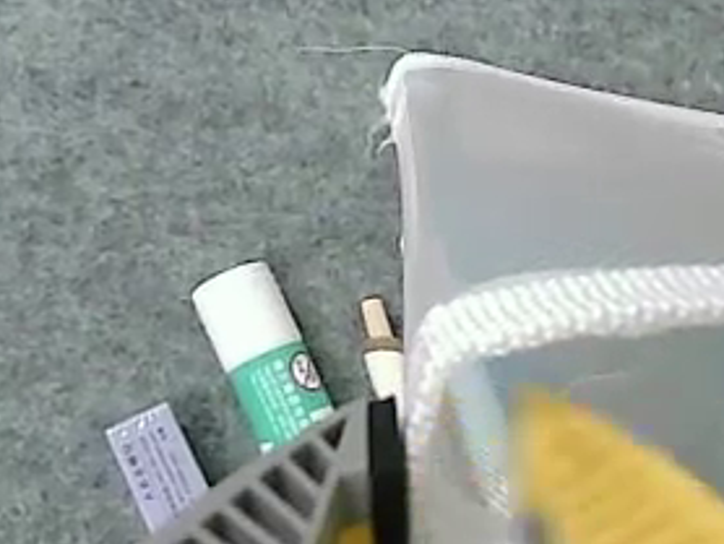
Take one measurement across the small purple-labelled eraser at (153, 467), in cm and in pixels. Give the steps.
True size ≈ 1.5 cm
Endpoints: (126, 481), (191, 449)
Size in the image = sqrt((191 - 126)^2 + (481 - 449)^2) = 72 px
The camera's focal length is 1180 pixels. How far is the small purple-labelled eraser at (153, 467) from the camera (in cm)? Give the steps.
Depth = focal length * true size / size in the image = 1180 * 1.5 / 72 = 24.6 cm
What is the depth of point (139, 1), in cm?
30.7
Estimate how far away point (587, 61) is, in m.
0.33
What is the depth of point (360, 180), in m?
0.31
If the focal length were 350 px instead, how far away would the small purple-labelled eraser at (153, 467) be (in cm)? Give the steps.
Depth = focal length * true size / size in the image = 350 * 1.5 / 72 = 7.3 cm
